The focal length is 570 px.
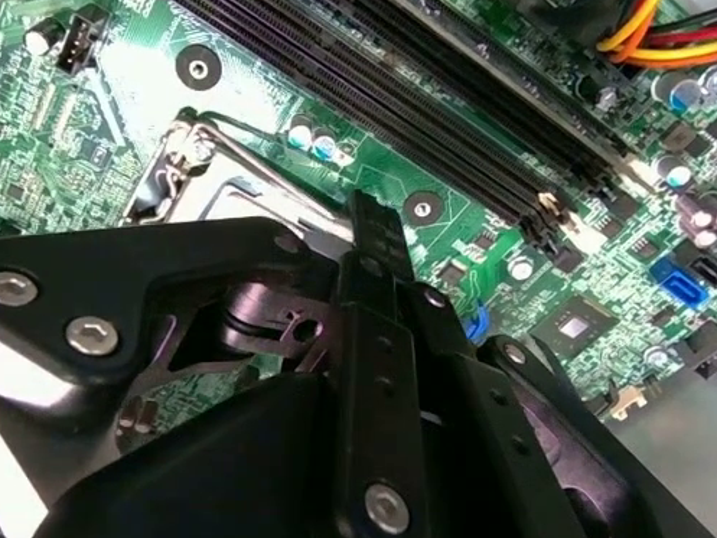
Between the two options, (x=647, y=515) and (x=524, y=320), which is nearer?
(x=647, y=515)

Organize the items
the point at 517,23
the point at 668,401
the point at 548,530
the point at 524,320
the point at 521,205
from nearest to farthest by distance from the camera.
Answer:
the point at 548,530, the point at 517,23, the point at 521,205, the point at 524,320, the point at 668,401

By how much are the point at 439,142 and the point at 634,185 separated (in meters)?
0.050

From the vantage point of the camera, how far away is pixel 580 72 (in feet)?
0.498

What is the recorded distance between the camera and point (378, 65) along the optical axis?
14.5 cm

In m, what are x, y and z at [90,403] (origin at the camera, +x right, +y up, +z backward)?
(-0.032, -0.016, -0.066)

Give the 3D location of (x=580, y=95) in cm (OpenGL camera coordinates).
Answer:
(5.9, 4.6, -15.4)

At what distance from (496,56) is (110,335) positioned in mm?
104

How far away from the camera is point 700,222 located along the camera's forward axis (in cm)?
16.5

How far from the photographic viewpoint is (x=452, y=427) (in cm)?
9.4

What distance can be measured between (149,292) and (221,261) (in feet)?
0.057

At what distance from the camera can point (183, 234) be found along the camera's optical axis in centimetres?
9.8

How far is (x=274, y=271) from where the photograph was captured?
0.349 feet

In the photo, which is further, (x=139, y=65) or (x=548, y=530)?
(x=139, y=65)

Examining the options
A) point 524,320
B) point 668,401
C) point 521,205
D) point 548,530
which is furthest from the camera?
point 668,401

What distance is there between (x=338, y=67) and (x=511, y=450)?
102 millimetres

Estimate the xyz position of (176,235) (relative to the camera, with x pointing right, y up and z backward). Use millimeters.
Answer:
(-31, 6, -96)

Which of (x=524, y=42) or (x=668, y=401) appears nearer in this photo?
(x=524, y=42)

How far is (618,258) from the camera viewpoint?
187 mm

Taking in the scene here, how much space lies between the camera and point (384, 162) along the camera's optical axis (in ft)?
0.544

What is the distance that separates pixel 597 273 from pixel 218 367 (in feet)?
0.436

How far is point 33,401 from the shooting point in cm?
6.5

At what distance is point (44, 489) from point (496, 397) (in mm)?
68
